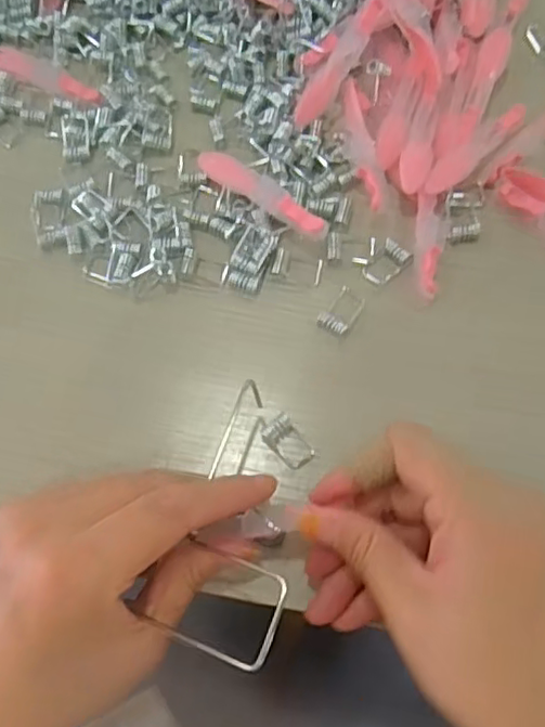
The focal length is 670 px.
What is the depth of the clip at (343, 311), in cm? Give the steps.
Opposite edges: (356, 293), (326, 332)
True span: about 2.3 cm
Apparent span = sqrt((356 - 326)^2 + (332 - 293)^2) = 49 px
Depth = focal length * true span / apparent span = 670 * 2.3 / 49 = 31.4 cm
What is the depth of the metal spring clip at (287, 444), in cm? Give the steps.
Opposite edges: (268, 420), (303, 467)
True span: about 2.5 cm
Apparent span = sqrt((303 - 268)^2 + (467 - 420)^2) = 59 px
Depth = focal length * true span / apparent span = 670 * 2.5 / 59 = 28.4 cm
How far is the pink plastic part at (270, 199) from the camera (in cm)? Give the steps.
Opposite edges: (198, 155), (326, 232)
True span: about 7.3 cm
Apparent span = sqrt((326 - 198)^2 + (232 - 155)^2) = 149 px
Depth = focal length * true span / apparent span = 670 * 7.3 / 149 = 32.8 cm
